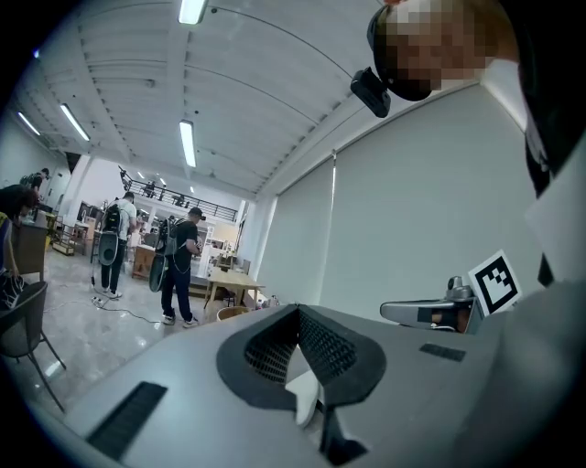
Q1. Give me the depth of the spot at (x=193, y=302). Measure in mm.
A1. 2178

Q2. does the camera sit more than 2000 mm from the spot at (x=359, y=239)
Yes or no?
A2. no

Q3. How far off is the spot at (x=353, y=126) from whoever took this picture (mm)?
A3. 1207

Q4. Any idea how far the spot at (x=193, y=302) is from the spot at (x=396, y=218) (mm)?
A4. 3309

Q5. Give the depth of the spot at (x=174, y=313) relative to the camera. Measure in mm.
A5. 1442

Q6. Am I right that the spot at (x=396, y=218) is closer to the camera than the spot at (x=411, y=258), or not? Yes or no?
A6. no

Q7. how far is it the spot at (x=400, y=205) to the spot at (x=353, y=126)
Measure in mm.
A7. 1045

